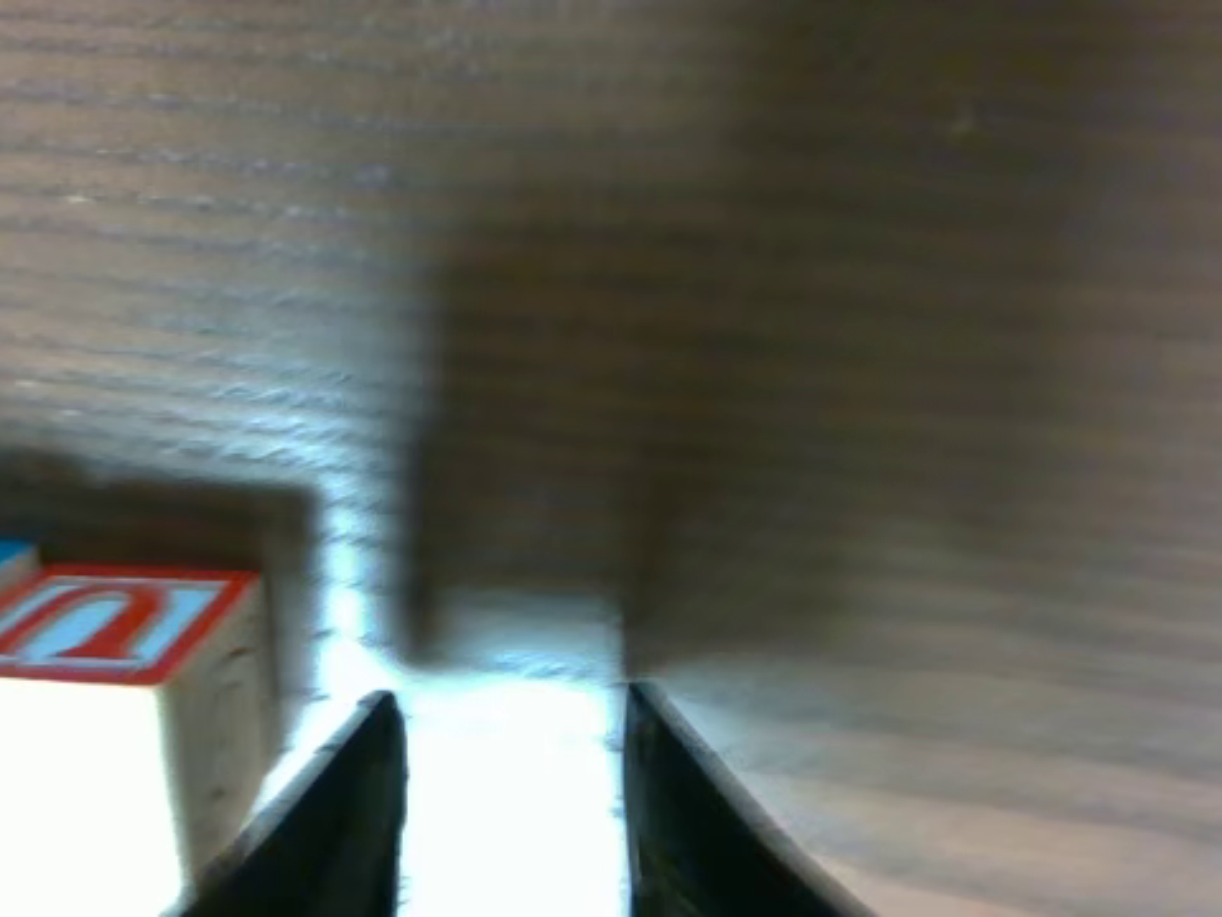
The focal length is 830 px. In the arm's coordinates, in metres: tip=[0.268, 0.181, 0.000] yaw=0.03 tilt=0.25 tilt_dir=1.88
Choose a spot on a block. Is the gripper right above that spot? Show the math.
Block: pixel (82, 701)
Spot straight below the gripper: (502, 702)
Offset right in the picture ≈ -0.039 m
Offset up in the picture ≈ 0.013 m
Picture right, in the arm's axes = (cos(yaw), sin(yaw)) = (cos(0.03), sin(0.03)) = (1.000, 0.030)
Picture up, in the arm's axes = (-sin(yaw), cos(yaw)) = (-0.030, 1.000)
Move = offset right · picture right + offset up · picture up = -0.039 · (1.000, 0.030) + 0.013 · (-0.030, 1.000) = (-0.039, 0.012) m
New position = tip + move = (0.268, 0.181) + (-0.039, 0.012) = (0.229, 0.193) m
Distance to move = √((-0.039)² + 0.012²) = 0.041 m
Lined up (within 0.02 m)? 0.041 ≥ 0.02, so no
